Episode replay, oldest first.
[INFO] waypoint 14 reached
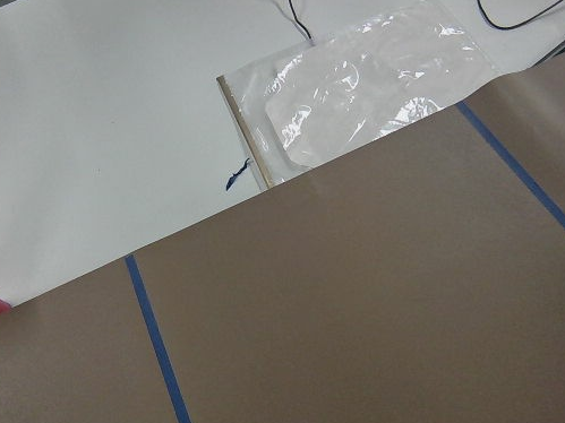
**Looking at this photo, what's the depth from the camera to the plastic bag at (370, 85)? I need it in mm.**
776

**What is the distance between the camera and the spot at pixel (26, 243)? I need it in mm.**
715

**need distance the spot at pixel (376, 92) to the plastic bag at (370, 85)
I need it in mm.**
16

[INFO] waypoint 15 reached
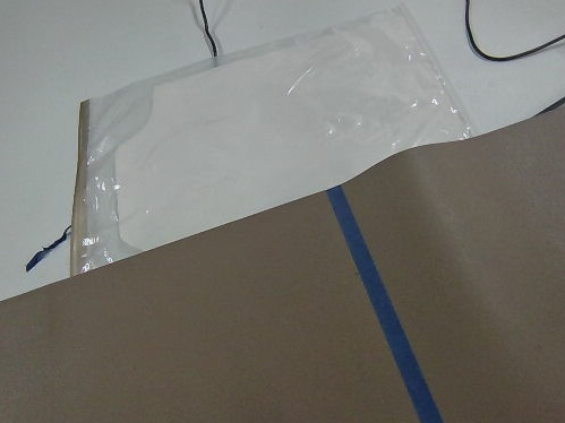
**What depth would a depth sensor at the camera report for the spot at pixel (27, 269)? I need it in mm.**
489

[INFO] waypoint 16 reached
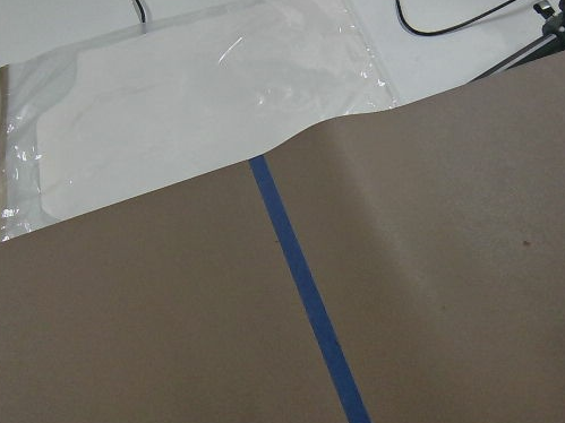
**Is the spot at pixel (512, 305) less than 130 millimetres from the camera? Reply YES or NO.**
NO

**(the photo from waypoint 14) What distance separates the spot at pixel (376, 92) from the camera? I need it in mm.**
768

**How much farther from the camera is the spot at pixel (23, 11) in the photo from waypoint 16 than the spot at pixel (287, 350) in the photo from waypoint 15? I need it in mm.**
334

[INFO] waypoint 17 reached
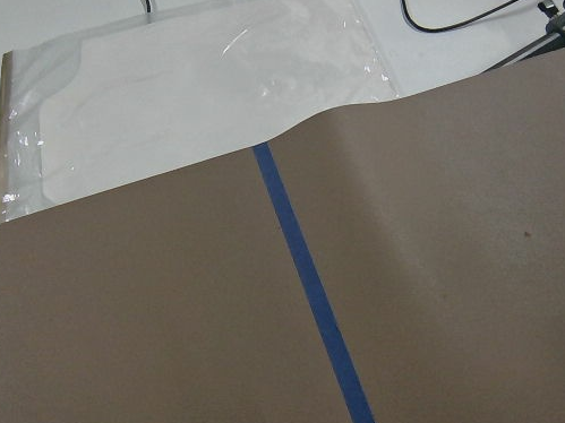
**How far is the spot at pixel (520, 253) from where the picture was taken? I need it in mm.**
284

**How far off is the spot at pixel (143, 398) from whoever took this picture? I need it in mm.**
266

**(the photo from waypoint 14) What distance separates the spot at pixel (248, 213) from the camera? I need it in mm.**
568

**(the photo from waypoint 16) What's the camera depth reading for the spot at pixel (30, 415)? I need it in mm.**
274

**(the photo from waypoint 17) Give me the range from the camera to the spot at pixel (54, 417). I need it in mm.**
266

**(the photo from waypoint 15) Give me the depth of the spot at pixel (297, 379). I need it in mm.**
275

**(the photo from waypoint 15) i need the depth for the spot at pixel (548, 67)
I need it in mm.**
499

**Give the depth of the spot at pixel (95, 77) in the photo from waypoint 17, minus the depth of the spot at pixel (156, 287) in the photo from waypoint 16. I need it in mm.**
235

